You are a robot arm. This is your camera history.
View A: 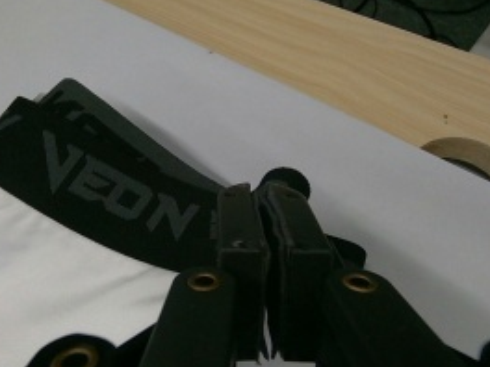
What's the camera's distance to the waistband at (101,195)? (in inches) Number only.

5.9

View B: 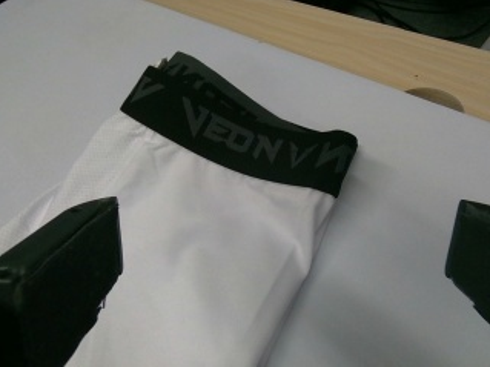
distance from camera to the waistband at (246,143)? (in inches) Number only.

8.0

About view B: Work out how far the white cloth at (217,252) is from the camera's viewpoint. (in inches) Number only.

7.4

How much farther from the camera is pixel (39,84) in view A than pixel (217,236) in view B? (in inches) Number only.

1.7

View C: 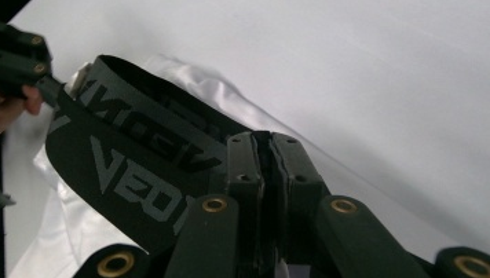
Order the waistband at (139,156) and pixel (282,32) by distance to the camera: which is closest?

waistband at (139,156)

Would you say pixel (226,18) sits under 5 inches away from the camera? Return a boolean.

False

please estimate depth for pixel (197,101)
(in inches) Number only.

6.8

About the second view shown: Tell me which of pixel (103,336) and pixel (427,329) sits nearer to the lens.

pixel (427,329)

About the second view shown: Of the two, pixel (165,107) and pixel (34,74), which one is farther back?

pixel (34,74)

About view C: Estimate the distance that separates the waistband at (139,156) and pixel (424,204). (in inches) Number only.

4.4

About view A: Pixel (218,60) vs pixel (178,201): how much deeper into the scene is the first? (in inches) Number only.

3.2

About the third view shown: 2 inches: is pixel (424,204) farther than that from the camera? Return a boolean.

True

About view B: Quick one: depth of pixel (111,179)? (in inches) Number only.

8.8

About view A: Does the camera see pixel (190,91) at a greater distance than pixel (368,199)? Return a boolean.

True

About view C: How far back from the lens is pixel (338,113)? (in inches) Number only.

5.9

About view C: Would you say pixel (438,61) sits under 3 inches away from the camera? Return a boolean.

False

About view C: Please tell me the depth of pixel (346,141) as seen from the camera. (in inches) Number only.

5.6

